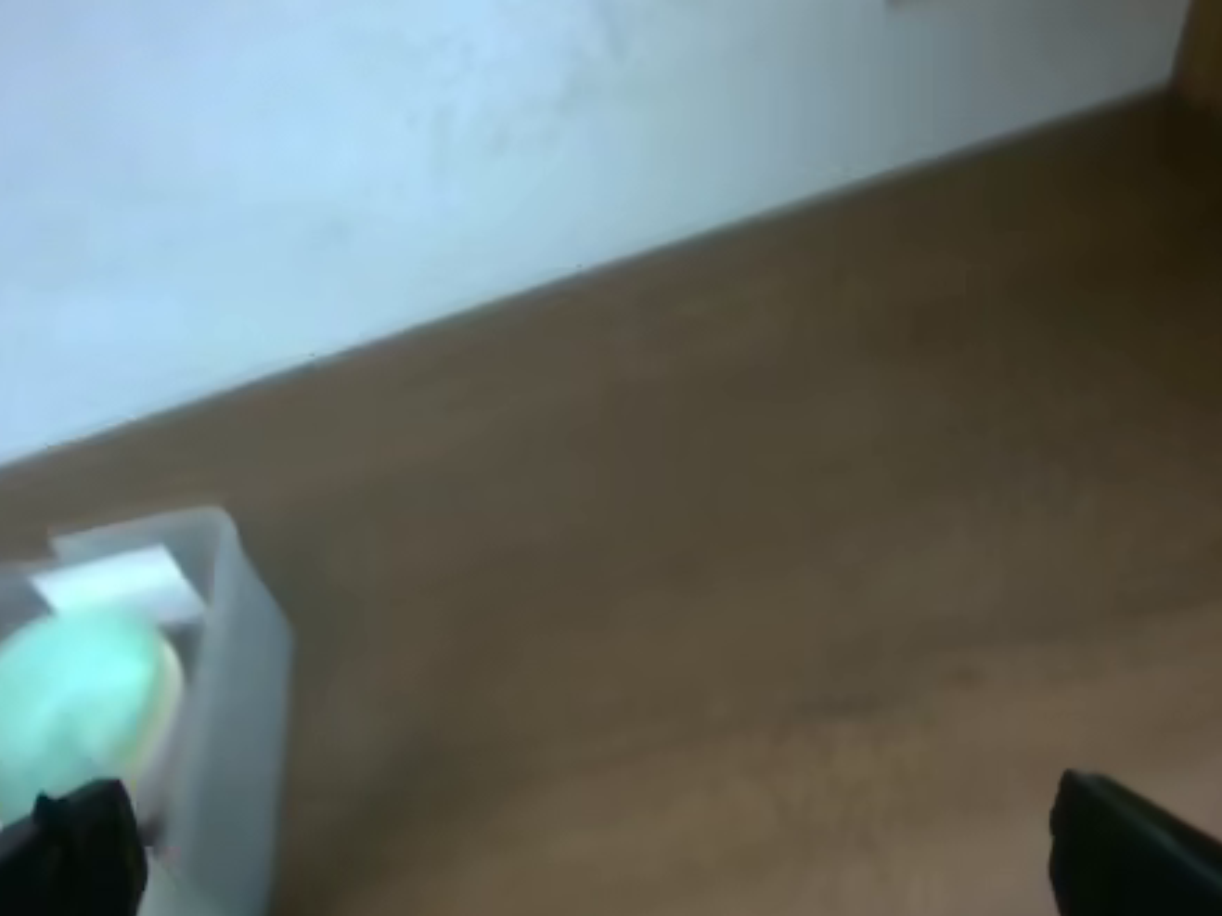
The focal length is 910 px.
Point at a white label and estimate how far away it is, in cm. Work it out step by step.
Location: (132, 580)
Edges: (54, 607), (188, 580)
Span in the image = √((188 − 54)² + (607 − 580)²) = 137 px
Real span ≈ 7.8 cm
Depth = focal length × real span ÷ span in the image = 910 × 7.8 ÷ 137 = 51.8 cm
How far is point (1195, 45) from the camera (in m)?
0.670
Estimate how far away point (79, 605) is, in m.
0.502
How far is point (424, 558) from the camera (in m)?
0.552
